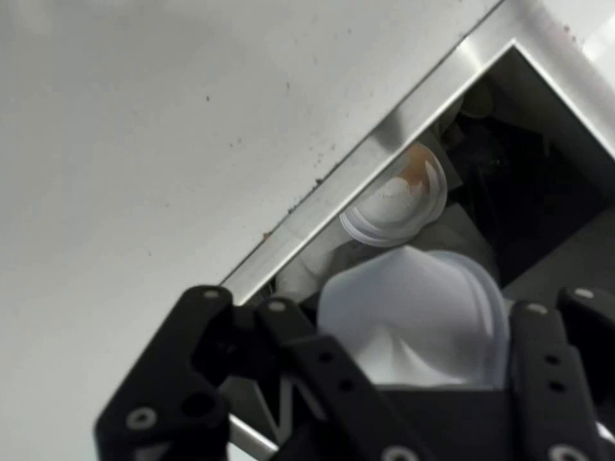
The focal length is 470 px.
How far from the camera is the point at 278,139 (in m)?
0.230

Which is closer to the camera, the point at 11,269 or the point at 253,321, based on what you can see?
the point at 253,321

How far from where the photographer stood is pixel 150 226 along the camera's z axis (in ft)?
0.809

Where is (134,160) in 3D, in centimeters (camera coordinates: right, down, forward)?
(-8.7, -3.5, 23.2)

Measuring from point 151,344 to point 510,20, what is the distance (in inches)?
7.83

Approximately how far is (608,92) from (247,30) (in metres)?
0.167

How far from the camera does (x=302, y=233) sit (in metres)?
0.249

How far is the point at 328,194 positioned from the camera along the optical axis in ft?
0.788

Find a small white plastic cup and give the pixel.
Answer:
(412,314)

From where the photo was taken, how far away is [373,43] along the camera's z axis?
21.3 centimetres

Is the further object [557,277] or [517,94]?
[557,277]

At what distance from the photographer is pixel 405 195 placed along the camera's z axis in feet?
1.412

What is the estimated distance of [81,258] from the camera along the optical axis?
0.253 meters

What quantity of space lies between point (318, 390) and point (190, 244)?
0.179m

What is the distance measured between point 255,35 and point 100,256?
143mm

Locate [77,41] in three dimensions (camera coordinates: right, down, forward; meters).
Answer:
(-0.105, -0.087, 0.210)

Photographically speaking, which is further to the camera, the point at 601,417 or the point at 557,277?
the point at 557,277

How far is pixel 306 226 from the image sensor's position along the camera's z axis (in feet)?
0.812
